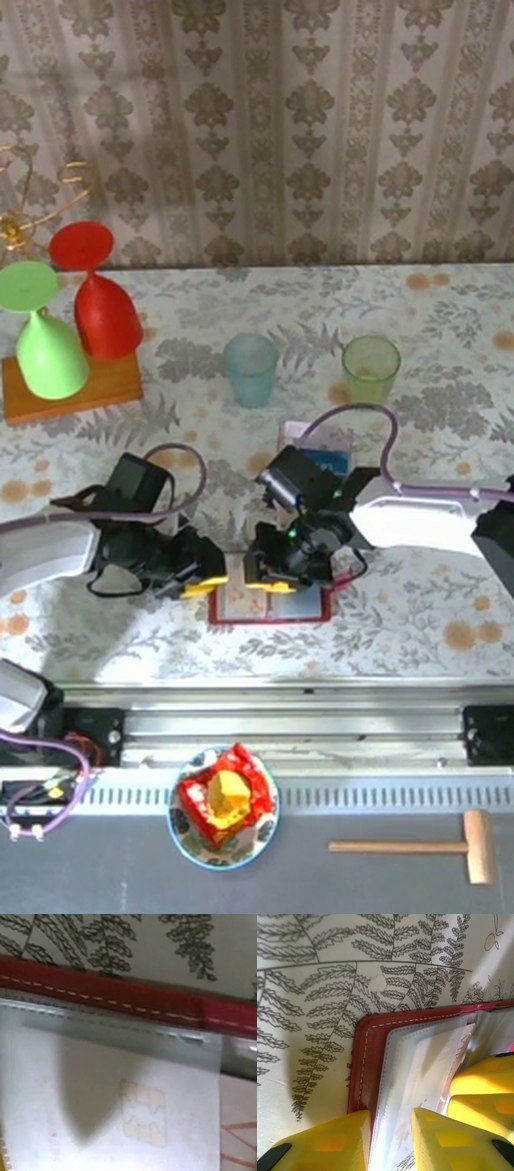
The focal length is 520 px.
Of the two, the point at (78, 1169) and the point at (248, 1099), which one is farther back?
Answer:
The point at (78, 1169) is the more distant one.
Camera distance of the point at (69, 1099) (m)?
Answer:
Maybe 0.101 m.
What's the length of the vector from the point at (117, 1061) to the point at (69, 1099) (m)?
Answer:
Best guess: 0.017 m.
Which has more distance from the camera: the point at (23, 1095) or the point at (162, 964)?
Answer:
The point at (23, 1095) is more distant.
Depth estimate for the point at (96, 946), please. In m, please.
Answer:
Roughly 0.088 m.
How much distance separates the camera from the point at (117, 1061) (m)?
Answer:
Close to 0.089 m.
